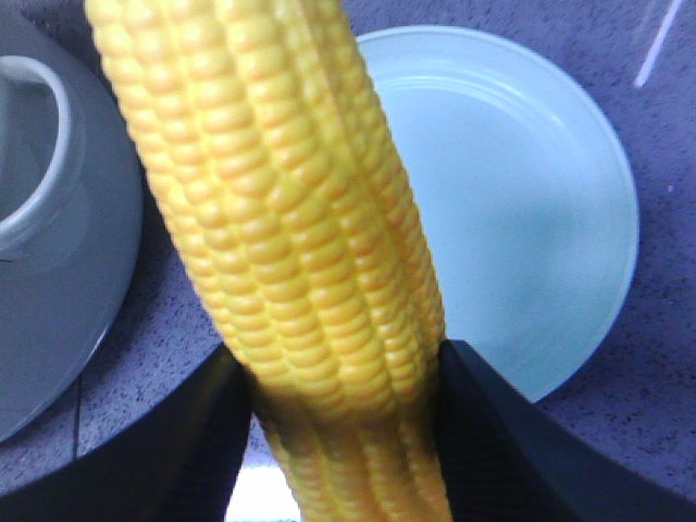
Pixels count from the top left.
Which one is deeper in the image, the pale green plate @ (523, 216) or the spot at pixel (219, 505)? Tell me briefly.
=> Farther: the pale green plate @ (523, 216)
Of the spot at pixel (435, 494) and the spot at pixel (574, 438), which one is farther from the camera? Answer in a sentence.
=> That's the spot at pixel (435, 494).
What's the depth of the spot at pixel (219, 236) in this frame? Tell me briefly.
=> Depth: 86 millimetres.
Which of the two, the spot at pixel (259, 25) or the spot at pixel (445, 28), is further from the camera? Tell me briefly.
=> Looks like the spot at pixel (445, 28).
